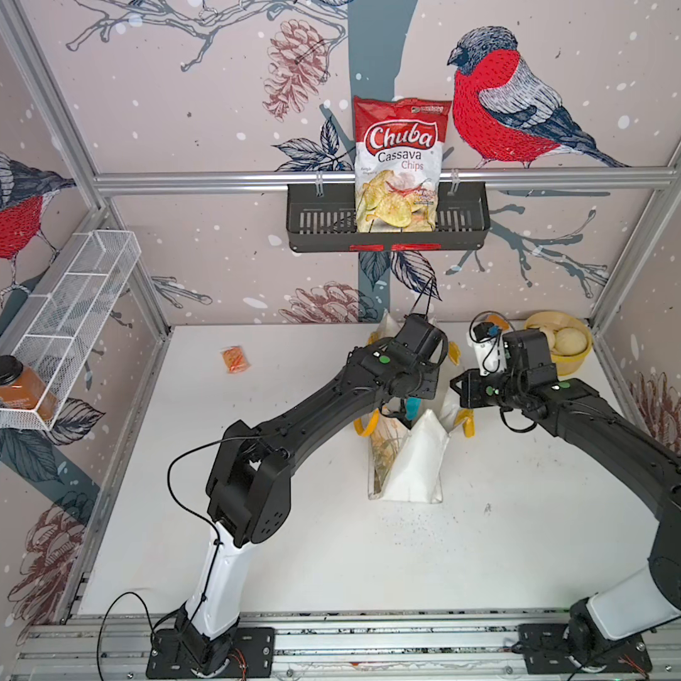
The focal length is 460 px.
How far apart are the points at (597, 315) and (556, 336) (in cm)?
19.5
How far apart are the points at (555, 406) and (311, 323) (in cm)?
77.9
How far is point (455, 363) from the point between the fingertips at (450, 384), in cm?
4.2
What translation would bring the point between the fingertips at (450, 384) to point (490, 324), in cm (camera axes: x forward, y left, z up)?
-8.8, -5.3, 10.8
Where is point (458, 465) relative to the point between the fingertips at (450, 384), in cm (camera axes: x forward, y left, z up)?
8.5, -3.6, -17.7
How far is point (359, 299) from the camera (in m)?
1.231
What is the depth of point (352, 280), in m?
1.193
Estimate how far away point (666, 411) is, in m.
1.011
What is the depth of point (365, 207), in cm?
89.3
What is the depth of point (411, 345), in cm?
68.8
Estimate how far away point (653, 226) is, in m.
1.022
